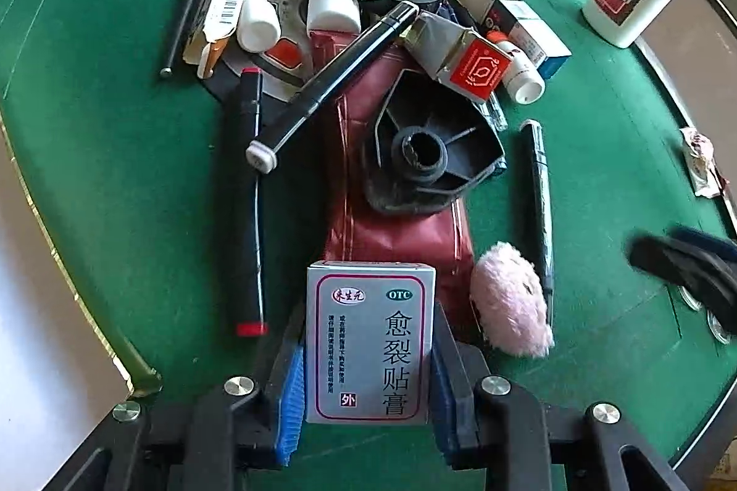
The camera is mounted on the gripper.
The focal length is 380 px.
With the camera held level facing north, which way from centre lies the pink fluffy puff, east or west? East
On the horizontal interval spanning the centers of the dark red pouch and the pink fluffy puff, which end, left or right, is the pink fluffy puff at? Right
